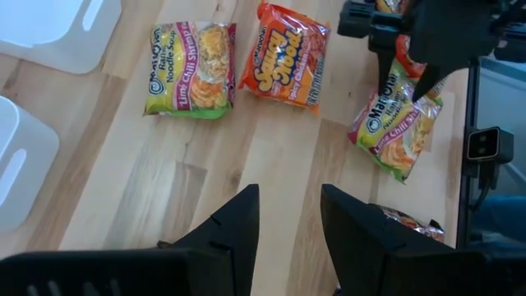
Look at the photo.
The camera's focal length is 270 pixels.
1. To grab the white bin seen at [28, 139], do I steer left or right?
left
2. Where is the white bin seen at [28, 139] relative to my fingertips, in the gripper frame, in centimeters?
24.1 to the left, 2.1 down, 14.7 forward
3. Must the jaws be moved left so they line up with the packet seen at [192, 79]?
yes
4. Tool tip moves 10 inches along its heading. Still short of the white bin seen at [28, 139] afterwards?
no
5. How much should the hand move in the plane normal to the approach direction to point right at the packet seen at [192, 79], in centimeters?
9.9 to the left, 2.7 up
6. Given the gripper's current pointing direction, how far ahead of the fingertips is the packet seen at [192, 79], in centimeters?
23.6
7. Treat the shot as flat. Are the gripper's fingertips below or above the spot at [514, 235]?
above
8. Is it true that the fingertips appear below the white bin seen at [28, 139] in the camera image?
yes
